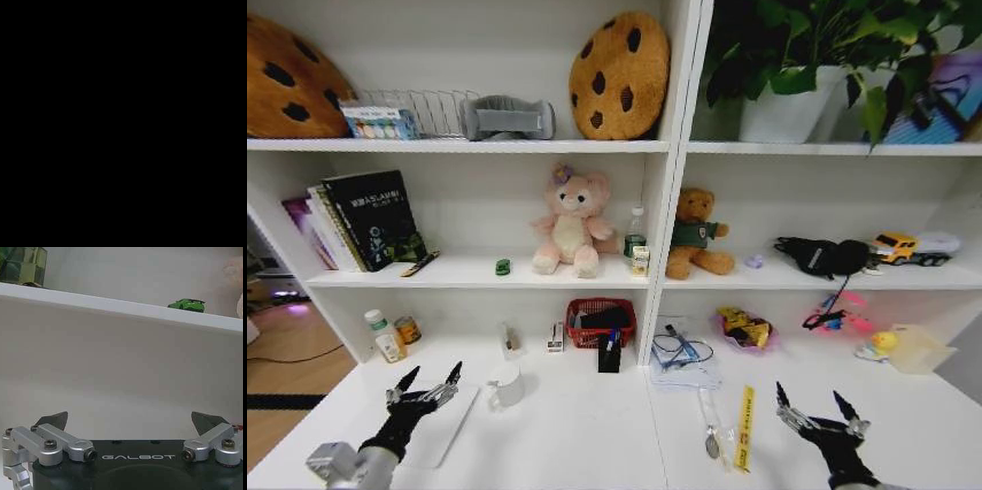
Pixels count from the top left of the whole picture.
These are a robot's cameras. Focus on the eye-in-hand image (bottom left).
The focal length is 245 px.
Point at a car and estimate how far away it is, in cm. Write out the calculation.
Location: (186, 305)
Opposite edges: (173, 302), (205, 307)
Span in the image = sqrt((205 - 173)^2 + (307 - 302)^2) = 32 px
Physical span ≈ 5.1 cm
Distance = focal length * physical span / span in the image = 245 * 5.1 / 32 = 39.0 cm
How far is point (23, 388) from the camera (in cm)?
56.8
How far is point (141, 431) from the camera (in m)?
0.572
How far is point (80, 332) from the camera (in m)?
0.552
